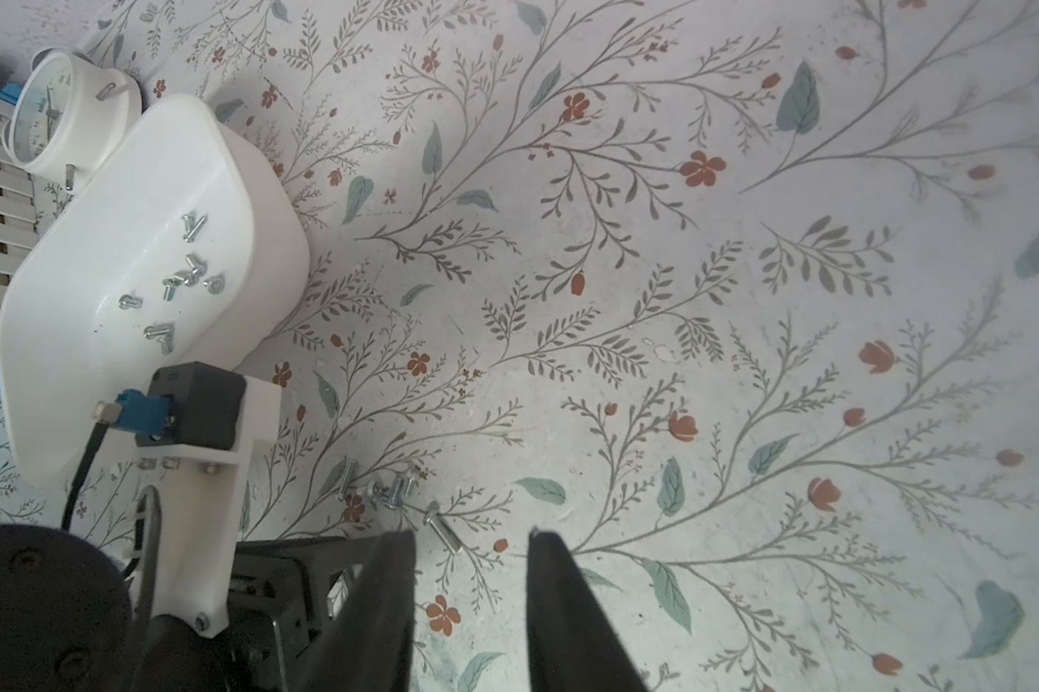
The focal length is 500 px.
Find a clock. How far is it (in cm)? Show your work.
Pixel: (80, 104)
Opposite edges: (45, 177), (96, 65)
Size in the image = √((96 - 45)² + (177 - 65)²) = 123 px
True size ≈ 9.9 cm
Depth = focal length × true size / size in the image = 500 × 9.9 / 123 = 40.2 cm
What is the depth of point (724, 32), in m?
0.253
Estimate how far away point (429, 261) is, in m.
0.303
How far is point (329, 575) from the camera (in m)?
0.207
